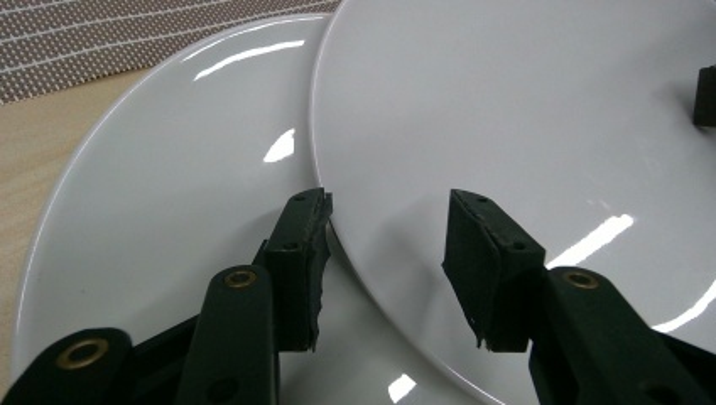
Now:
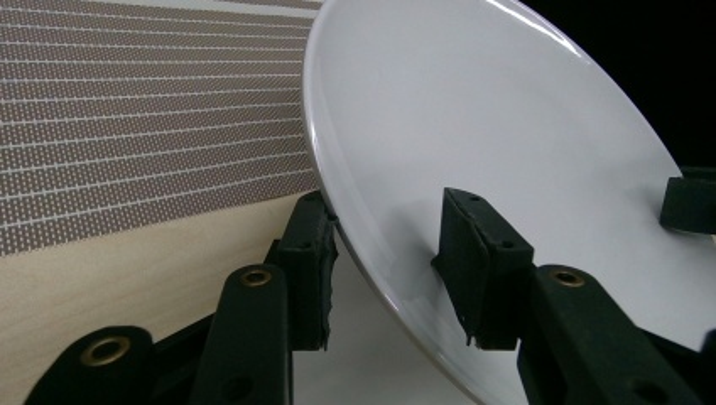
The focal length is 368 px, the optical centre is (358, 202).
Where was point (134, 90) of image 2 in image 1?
out of view
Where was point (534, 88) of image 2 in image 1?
out of view
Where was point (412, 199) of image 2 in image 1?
moved
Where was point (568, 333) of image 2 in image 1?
on the gripper
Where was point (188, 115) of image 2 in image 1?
out of view
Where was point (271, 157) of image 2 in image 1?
[115, 22]
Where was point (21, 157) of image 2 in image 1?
out of view
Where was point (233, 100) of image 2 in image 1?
out of view
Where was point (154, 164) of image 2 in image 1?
out of view
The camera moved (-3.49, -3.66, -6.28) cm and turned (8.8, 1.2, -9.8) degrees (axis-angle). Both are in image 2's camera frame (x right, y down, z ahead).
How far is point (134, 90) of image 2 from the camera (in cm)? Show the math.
Match in image 1: out of view, so can't triangulate
Estimated depth ≈ 19.6 cm
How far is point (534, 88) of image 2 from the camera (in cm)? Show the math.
Match in image 1: out of view, so can't triangulate
Estimated depth ≈ 18.5 cm
